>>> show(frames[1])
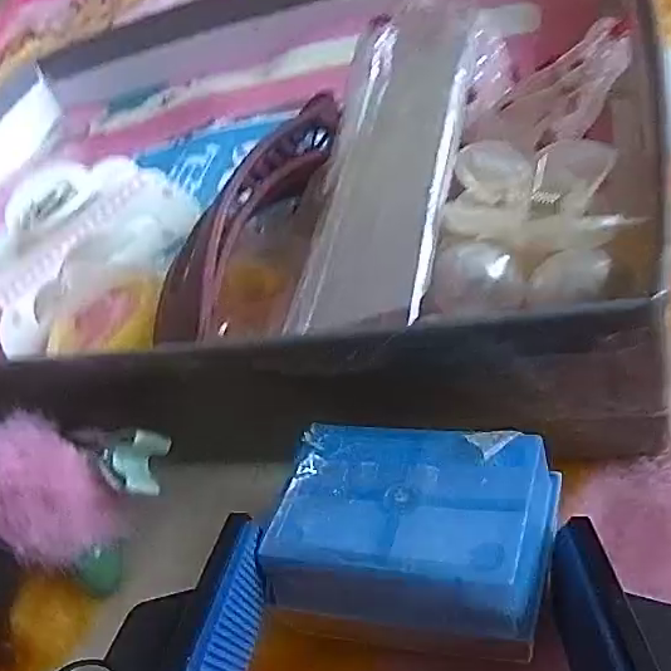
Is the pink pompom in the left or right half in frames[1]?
left
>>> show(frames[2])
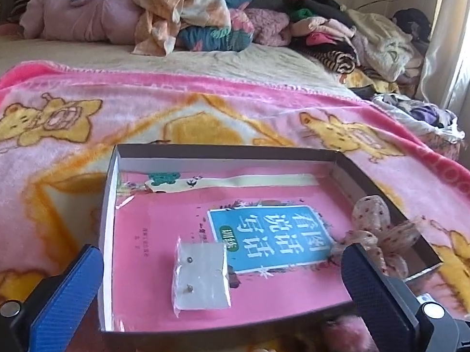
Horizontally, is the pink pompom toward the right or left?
right
